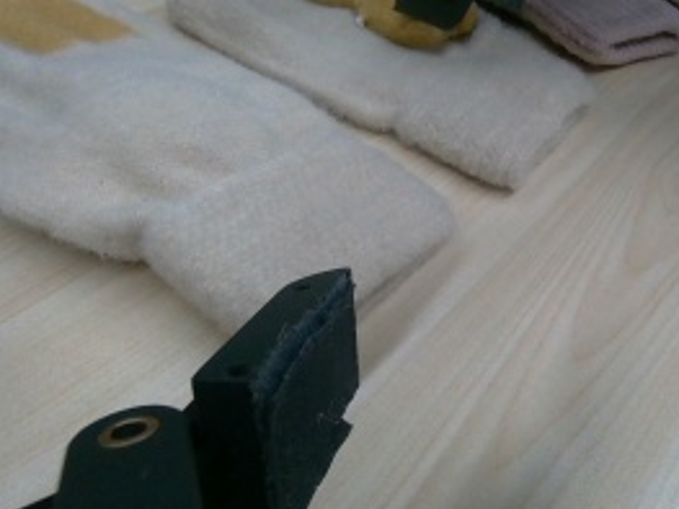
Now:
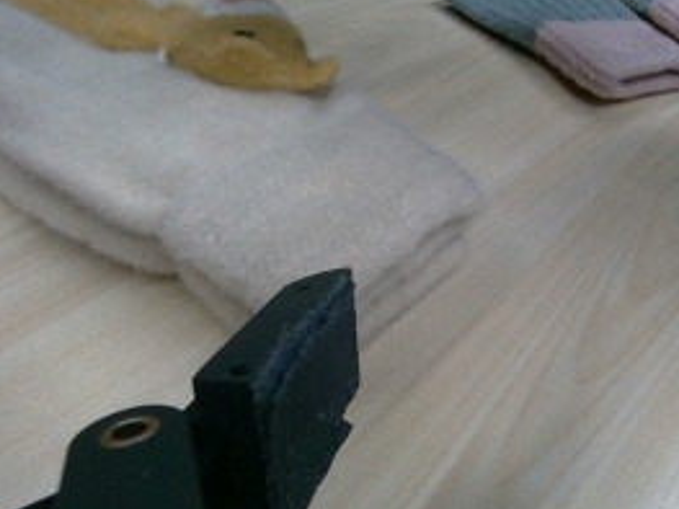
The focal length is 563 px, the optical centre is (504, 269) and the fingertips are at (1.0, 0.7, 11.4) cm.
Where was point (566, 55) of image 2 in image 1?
[556, 21]
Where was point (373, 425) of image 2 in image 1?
[359, 411]
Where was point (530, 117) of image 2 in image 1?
[518, 87]
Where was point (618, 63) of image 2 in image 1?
[610, 27]
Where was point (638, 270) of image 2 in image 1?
[635, 241]
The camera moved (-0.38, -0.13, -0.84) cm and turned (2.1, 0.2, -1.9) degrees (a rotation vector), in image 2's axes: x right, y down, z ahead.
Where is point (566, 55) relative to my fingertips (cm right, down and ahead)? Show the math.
Same point in image 1: (556, 21)
Lens distortion: small
Corrected for the turn = (556, 21) rotated by (-2.1, -0.2, 1.9) degrees = (561, 47)
Shift in y = 47 - 55 = -8 px, too small to triangulate
Estimated depth: about 26.6 cm
Right of the camera = (x - centre x) * depth / focal length = (566 - 504) * 26.6 / 563 = 2.9 cm
Down from the camera = (y - centre y) * depth / focal length = (55 - 269) * 26.6 / 563 = -10.1 cm
From the fingertips = (right, down, depth) - fingertips = (2.9, -10.1, 26.6) - (1.0, 0.7, 11.4) = (1.9, -10.8, 15.2) cm
Would closing now pinch that exact spot? no
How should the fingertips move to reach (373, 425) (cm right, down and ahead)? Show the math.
Same point in image 1: (359, 411)
Lens distortion: small
Corrected for the turn = (359, 411) rotated by (-2.1, -0.2, 1.9) degrees = (350, 428)
Shift in x = 350 - 373 = -23 px
Pixels from centre = 350 - 504 = -154 px
Depth = (focal length * move right - pixels from centre * move ahead) / shift = (563 * (-0.38) - (-154) * (-0.84)) / (-23) = (-213.94 - 129.36) / (-23) = -343.3 / (-23) = 14.9 cm
Right of the camera = (x - centre x) * depth / focal length = (373 - 504) * 14.9 / 563 = -3.5 cm
Down from the camera = (y - centre y) * depth / focal length = (425 - 269) * 14.9 / 563 = 4.1 cm
From the fingertips = (right, down, depth) - fingertips = (-3.5, 4.1, 14.9) - (1.0, 0.7, 11.4) = (-4.5, 3.4, 3.5) cm
Would closing now pinch that exact spot? no
